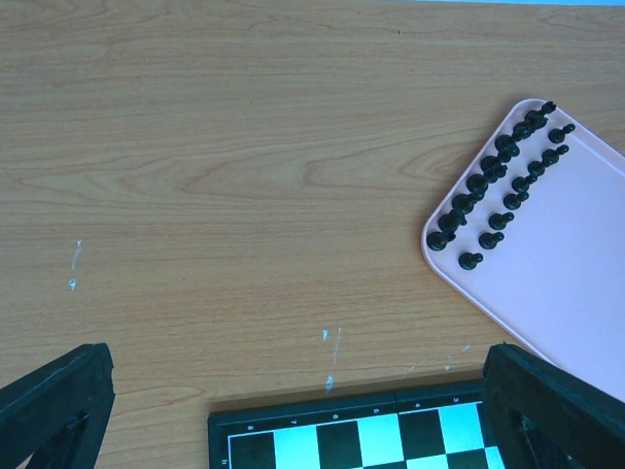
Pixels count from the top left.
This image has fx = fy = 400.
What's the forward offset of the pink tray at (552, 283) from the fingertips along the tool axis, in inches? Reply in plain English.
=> Along where the gripper points, the separation between its tips and the pink tray at (552, 283) is 9.2 inches.
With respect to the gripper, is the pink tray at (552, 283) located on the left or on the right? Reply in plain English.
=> Horizontally, the pink tray at (552, 283) is offset from the gripper to the right.
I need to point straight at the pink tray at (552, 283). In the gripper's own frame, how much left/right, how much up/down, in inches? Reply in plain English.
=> The alignment correction needed for the pink tray at (552, 283) in the end effector's frame is 9.0 inches right and 5.1 inches down.
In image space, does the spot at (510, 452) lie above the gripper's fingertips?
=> No.
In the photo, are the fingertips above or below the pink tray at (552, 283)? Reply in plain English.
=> The fingertips appear below the pink tray at (552, 283) in the photo.
